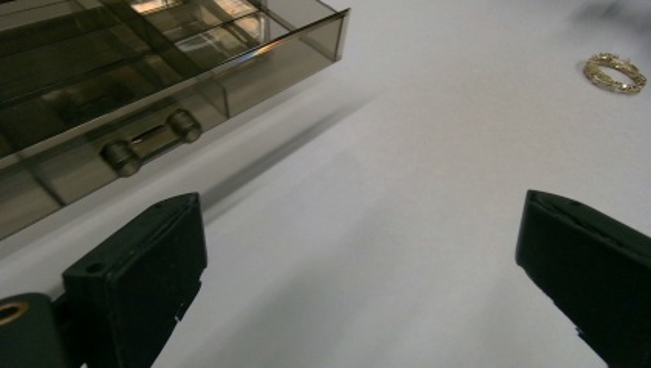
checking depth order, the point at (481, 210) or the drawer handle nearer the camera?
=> the drawer handle
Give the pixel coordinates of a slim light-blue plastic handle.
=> not in the image
